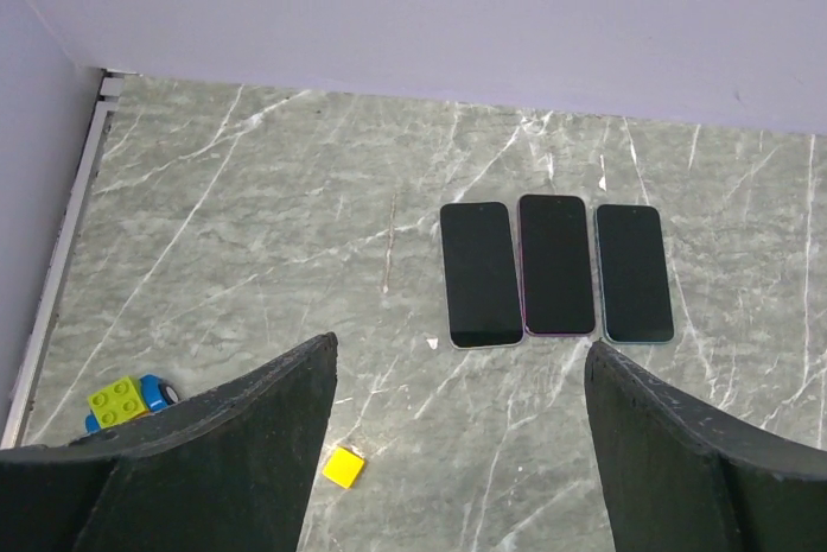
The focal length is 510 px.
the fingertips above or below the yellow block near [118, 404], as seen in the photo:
above
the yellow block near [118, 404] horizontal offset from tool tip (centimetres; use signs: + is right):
-27.3
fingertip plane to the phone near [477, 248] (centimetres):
26.6
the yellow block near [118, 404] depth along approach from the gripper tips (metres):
0.093
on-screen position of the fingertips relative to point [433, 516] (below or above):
above
